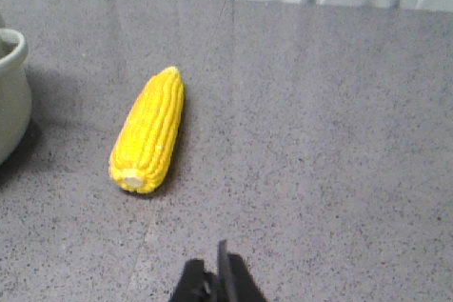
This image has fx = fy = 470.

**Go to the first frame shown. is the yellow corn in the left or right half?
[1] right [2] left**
2

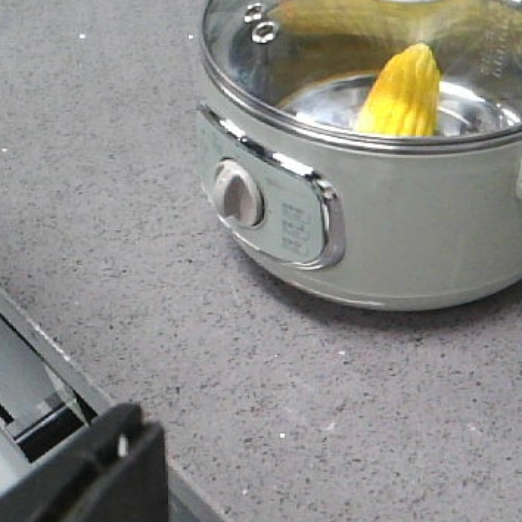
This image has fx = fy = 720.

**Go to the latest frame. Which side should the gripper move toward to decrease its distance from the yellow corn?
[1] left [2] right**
2

